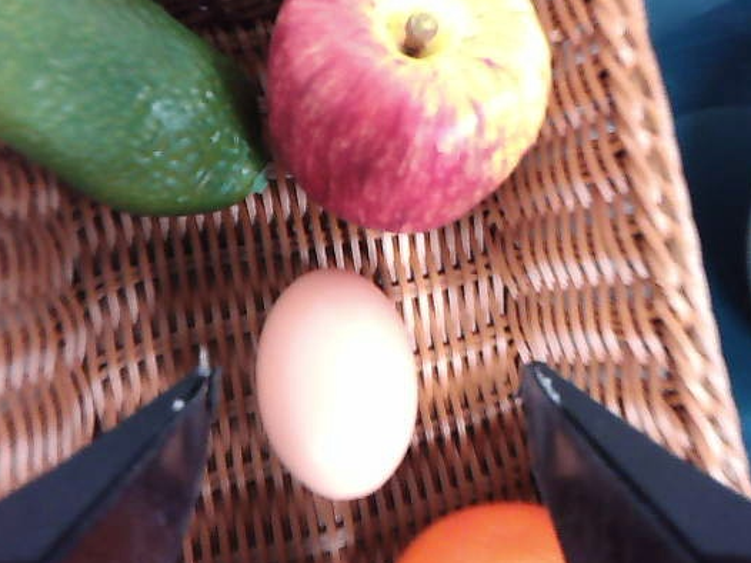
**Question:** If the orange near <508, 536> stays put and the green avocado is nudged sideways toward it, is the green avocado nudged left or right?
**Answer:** right

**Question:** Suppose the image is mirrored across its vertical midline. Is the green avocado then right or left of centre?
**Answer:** right

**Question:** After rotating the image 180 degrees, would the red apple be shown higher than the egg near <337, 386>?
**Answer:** no

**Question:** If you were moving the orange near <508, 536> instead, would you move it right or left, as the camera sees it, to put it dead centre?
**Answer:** left

